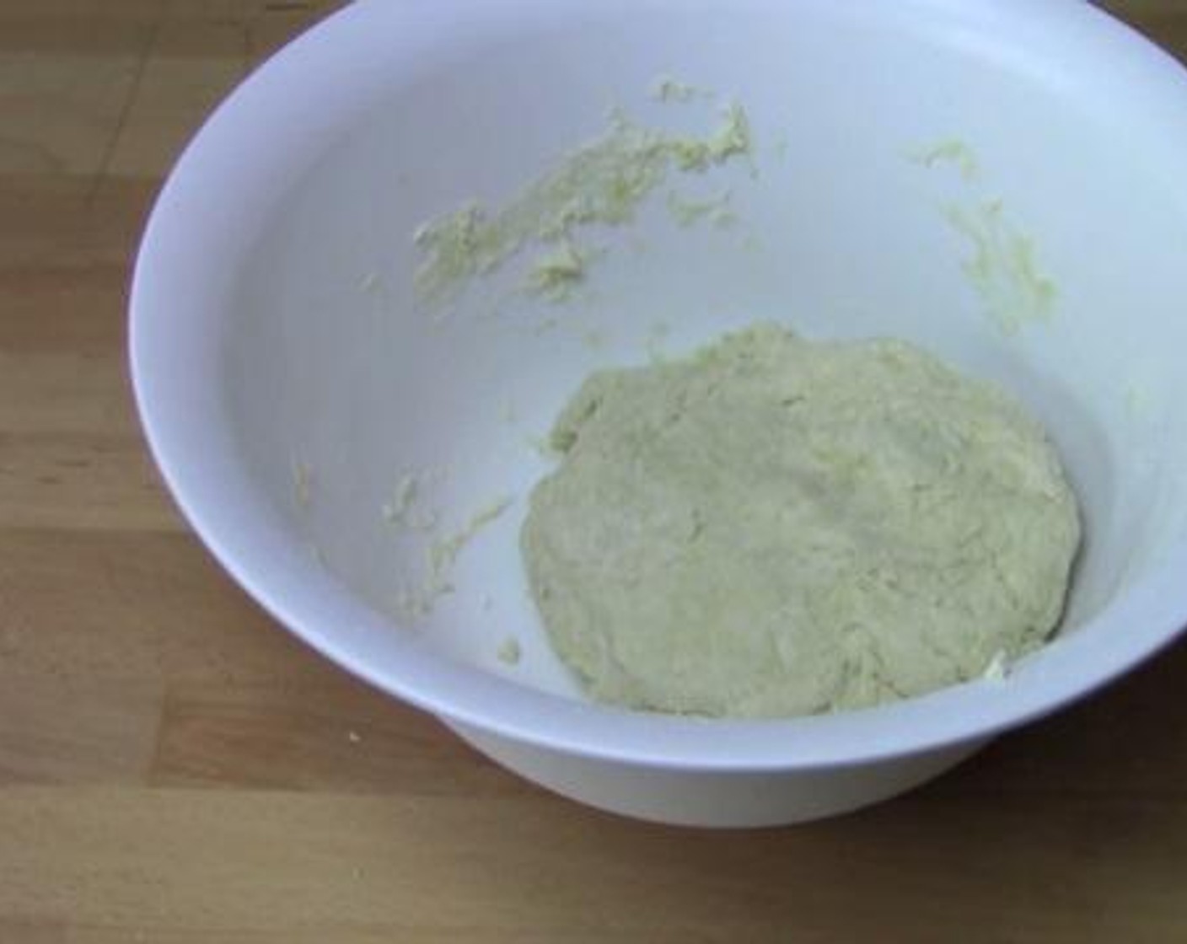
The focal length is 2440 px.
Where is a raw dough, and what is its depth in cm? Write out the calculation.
Location: (797, 528)
Endpoints: (521, 538), (1076, 514)
Size in pixels = √((1076 - 521)² + (538 - 514)²) = 556 px
True size ≈ 15.5 cm
Depth = focal length × true size / size in pixels = 2440 × 15.5 / 556 = 68.0 cm
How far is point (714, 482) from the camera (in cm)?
69.7
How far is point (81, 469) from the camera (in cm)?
73.1
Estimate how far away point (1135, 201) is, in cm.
65.0
